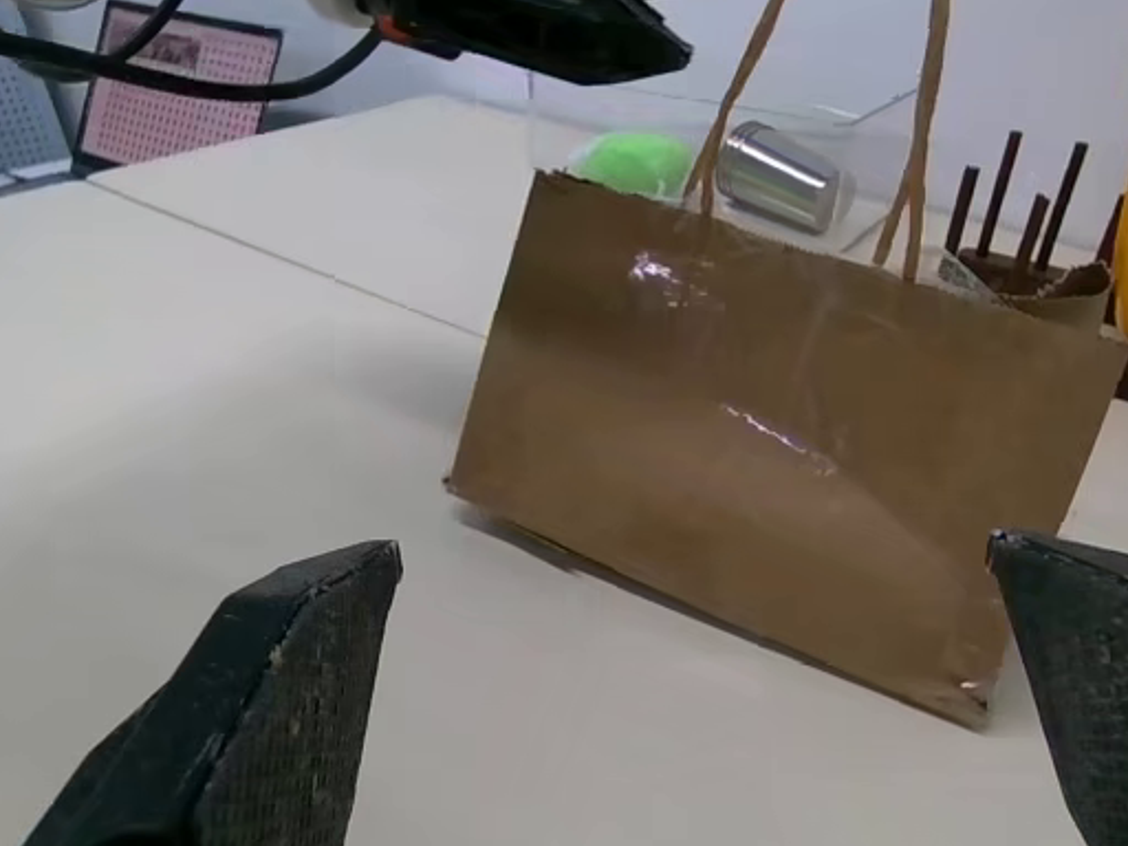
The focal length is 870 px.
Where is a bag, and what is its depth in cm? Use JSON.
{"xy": [794, 441], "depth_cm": 27.5}
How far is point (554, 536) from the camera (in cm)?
30.7
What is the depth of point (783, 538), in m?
0.274
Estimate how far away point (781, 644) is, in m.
0.281
